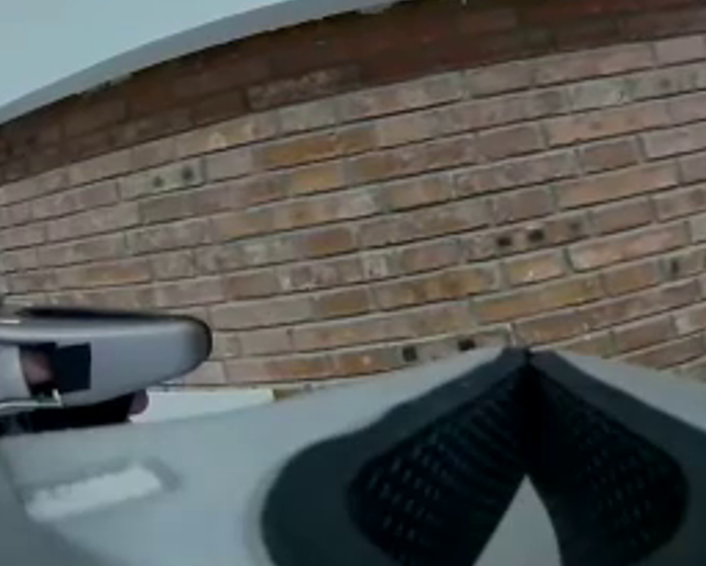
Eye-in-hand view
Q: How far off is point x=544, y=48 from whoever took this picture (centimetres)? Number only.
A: 59.1
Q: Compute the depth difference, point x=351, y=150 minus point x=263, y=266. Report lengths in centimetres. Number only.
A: -11.9
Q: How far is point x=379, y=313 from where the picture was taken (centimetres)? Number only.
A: 82.3
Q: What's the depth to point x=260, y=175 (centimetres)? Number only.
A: 82.8
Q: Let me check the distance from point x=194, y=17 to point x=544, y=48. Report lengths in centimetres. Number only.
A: 62.7
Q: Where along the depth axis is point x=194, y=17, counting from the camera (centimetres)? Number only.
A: 65.2
